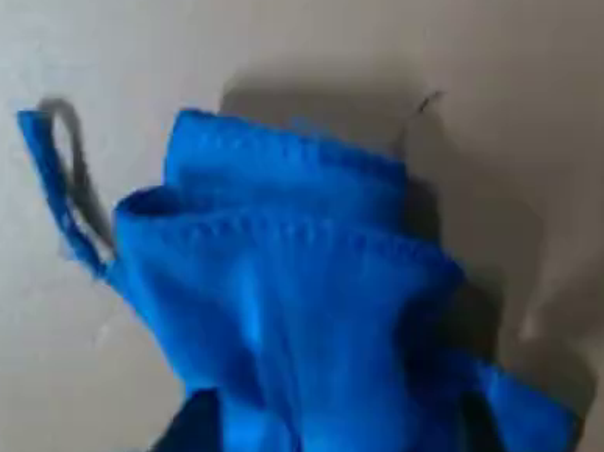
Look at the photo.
Say the move that gets the fingers lined up with the blue cloth at pixel (273, 276). (in centimetres) Positive means right and up.
Answer:
[-1.3, 4.1]
